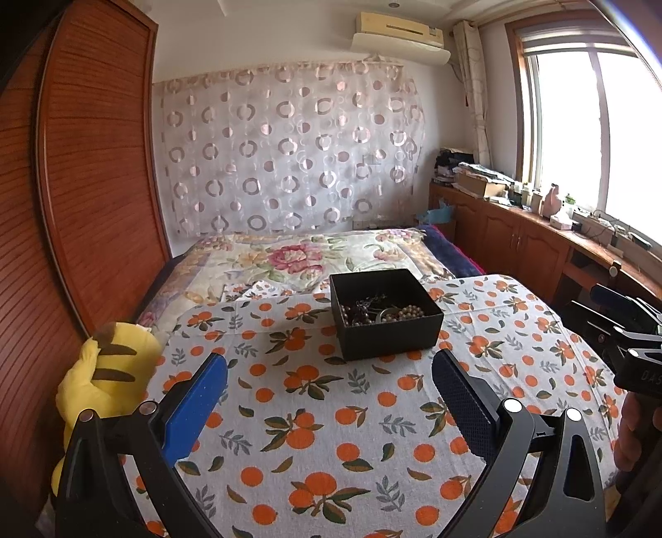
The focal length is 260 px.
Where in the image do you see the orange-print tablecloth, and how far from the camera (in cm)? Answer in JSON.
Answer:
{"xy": [315, 435], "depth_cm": 21.7}

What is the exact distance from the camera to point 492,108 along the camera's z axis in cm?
148.0

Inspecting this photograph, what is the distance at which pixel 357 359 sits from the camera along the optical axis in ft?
1.01

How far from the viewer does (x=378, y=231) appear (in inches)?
57.76

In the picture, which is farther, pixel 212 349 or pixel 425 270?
pixel 425 270

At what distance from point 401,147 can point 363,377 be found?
217.6cm

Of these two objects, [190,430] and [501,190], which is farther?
[501,190]

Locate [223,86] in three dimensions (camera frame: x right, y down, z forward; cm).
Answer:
(-86.8, -158.5, 147.2)

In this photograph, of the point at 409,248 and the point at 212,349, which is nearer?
the point at 212,349

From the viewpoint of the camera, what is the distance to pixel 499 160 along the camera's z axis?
164.1cm

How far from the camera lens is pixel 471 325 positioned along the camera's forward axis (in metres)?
0.35

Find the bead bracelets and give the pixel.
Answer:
[404, 311]

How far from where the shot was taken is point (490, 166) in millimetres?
1735

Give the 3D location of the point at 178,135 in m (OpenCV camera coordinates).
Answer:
(-1.266, -1.224, 1.583)

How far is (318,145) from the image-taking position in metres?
1.87

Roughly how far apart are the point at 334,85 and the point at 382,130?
56.8 centimetres

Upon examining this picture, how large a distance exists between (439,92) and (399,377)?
2.54 metres

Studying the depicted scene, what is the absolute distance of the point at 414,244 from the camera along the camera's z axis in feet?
4.47

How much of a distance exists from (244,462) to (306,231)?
212.3cm
